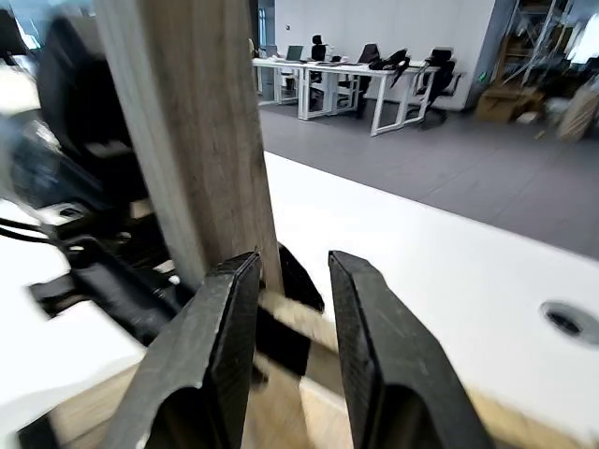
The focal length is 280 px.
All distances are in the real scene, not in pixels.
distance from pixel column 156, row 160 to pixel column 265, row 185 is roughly 37 mm
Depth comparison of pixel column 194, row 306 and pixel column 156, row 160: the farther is pixel column 156, row 160.
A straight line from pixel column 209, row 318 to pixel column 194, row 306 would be 6 mm long.
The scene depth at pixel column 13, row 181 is 133 mm.
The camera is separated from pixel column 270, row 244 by 116 mm.
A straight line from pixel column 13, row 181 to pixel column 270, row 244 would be 128 mm long.
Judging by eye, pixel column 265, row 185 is 107 mm from the camera.
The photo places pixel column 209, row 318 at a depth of 62 mm.
